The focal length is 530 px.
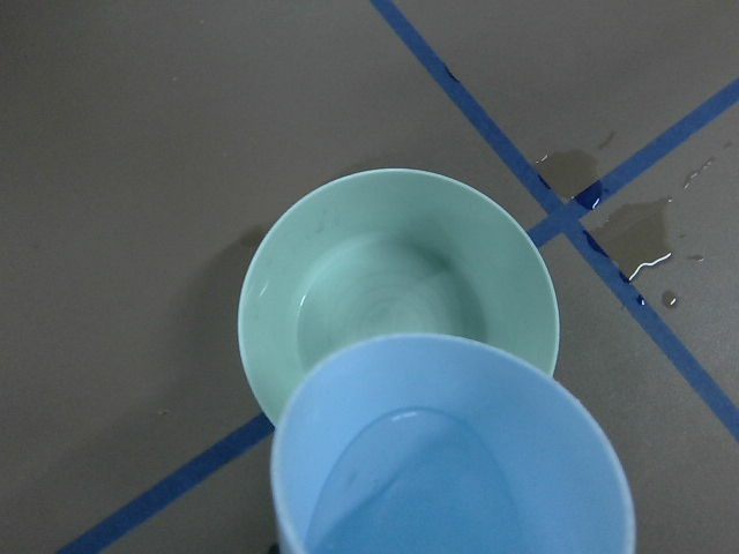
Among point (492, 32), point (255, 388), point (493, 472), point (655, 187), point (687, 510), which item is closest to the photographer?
point (493, 472)

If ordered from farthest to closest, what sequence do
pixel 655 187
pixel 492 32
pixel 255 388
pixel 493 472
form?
pixel 492 32 > pixel 655 187 > pixel 255 388 > pixel 493 472

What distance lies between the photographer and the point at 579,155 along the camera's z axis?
0.874 ft

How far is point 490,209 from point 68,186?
0.657ft

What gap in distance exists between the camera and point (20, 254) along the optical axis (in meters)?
0.249

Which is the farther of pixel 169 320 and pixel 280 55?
pixel 280 55

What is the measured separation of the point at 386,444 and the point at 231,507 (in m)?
0.108

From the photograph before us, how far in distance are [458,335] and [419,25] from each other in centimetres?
16.8

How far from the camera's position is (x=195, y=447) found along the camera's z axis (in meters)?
0.228

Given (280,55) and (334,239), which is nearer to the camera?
(334,239)

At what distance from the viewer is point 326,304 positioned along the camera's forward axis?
0.788 feet

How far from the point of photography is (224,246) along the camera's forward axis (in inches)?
9.90

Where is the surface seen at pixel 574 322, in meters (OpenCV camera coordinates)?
(0.094, 0.022, 0.245)

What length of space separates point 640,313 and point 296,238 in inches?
6.35

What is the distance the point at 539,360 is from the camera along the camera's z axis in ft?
0.659

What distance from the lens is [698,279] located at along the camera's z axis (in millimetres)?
250

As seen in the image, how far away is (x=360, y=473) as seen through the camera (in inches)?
5.78

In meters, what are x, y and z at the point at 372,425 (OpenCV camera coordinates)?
(0.001, 0.042, 0.147)

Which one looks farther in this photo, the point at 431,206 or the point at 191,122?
the point at 191,122

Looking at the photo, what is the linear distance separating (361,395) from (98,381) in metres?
0.150

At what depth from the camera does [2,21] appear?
0.282 metres

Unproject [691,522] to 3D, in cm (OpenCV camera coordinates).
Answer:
(13.5, 10.4, 22.3)

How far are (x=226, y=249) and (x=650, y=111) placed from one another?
225 millimetres
